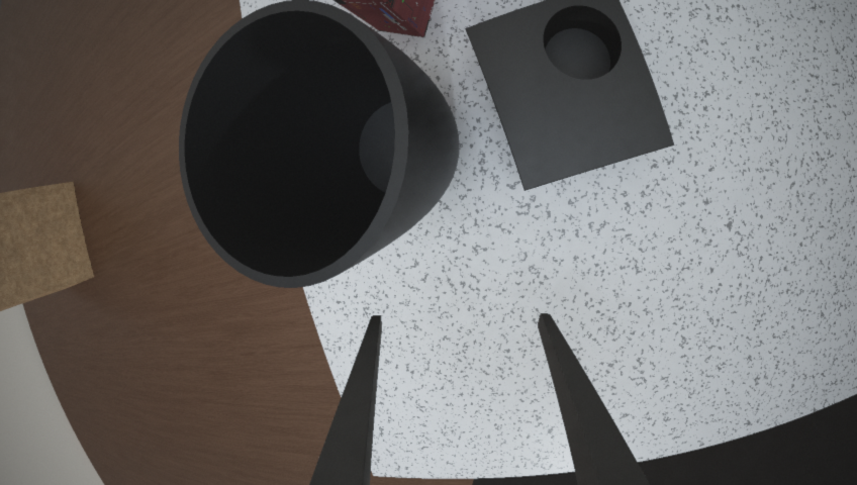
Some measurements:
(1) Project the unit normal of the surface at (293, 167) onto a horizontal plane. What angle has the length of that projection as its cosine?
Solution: 6°.
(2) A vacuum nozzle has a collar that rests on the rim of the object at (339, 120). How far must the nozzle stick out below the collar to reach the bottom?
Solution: 12.6 cm.
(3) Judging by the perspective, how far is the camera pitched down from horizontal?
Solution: 70°.
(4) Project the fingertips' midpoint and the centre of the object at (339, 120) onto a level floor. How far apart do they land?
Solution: 9.2 cm.
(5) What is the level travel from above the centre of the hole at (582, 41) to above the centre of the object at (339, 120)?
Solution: 11.5 cm.
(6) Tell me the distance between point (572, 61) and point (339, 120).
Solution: 13.7 cm.
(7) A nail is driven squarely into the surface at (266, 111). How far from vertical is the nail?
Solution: 87°.
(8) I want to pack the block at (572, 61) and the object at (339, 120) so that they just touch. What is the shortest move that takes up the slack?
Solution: 2.0 cm.
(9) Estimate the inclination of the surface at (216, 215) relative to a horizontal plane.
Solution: 90°.
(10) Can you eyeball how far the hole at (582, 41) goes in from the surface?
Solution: 3.6 cm.
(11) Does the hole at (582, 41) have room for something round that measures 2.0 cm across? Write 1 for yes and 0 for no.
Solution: 1
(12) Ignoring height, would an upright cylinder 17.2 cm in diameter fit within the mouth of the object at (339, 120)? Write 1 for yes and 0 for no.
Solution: 0
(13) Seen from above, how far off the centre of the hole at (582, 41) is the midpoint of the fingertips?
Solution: 13.8 cm.
